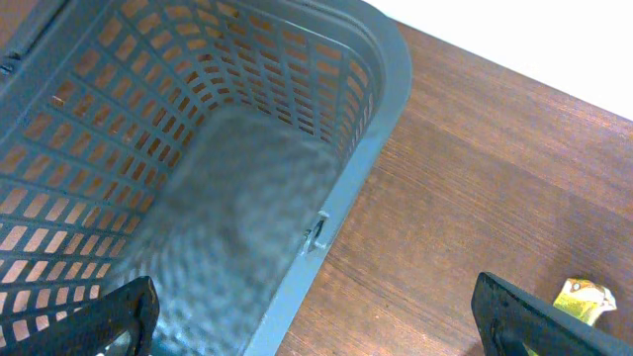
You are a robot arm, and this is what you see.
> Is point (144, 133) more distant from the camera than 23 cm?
Yes.
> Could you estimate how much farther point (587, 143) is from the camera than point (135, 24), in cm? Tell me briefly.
Around 18.0 cm deeper.
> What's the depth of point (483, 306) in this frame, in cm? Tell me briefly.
Roughly 9.0 cm.
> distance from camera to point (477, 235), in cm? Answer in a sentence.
That's 45.9 cm.
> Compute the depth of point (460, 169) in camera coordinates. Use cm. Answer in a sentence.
That's 48.6 cm.
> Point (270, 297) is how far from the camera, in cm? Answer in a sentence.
It's roughly 43.0 cm from the lens.
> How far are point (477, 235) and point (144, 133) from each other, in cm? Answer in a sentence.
That's roughly 47.3 cm.
